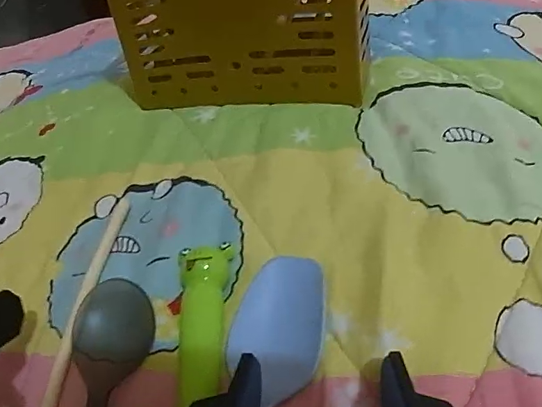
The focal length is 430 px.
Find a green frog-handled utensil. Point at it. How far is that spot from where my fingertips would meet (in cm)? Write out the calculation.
Where the fingertips would meet: at (322, 369), depth: about 12.9 cm
Green frog-handled utensil: at (203, 267), depth: about 15.1 cm
Forward = object depth - fingertip depth = 15.1 - 12.9 = 2.2 cm
Right of the fingertips: about -4.3 cm
Down from the fingertips: about -3.1 cm
Distance = sqrt(forward^2 + right^2 + down^2) = sqrt(2.2^2 + (-4.3)^2 + (-3.1)^2) = 5.7 cm
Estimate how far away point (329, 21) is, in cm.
20.4
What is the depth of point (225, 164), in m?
0.207
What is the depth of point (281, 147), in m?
0.209
